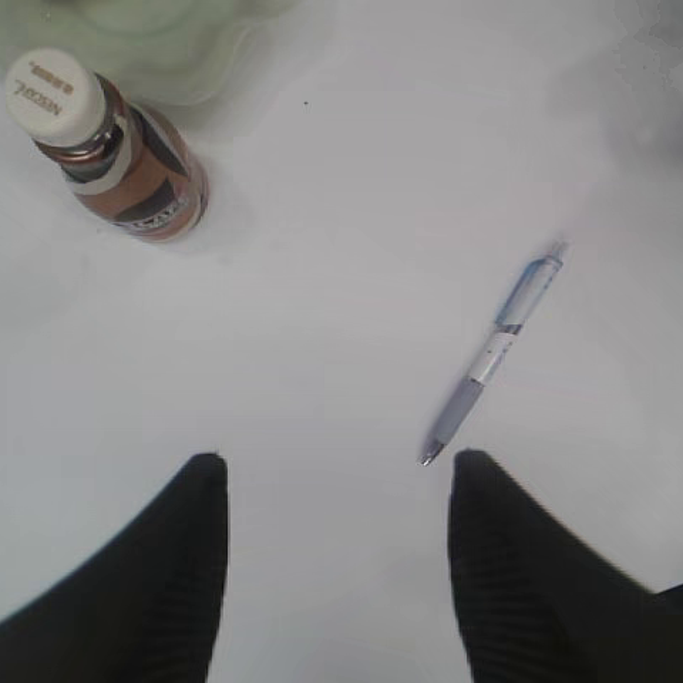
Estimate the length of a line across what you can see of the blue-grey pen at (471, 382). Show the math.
Physical size ≈ 15.0 cm
Opposite edges: (421, 463), (559, 242)
Apparent size = √((559 - 421)² + (463 - 242)²) = 261 px
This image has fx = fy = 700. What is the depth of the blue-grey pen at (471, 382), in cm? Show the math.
Distance from the camera = focal length × physical size / apparent size = 700 × 15.0 / 261 = 40.2 cm
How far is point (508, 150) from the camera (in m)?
0.409
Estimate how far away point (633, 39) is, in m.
0.411
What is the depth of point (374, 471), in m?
0.402
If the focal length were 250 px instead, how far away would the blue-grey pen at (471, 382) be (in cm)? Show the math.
Distance from the camera = focal length × physical size / apparent size = 250 × 15.0 / 261 = 14.4 cm
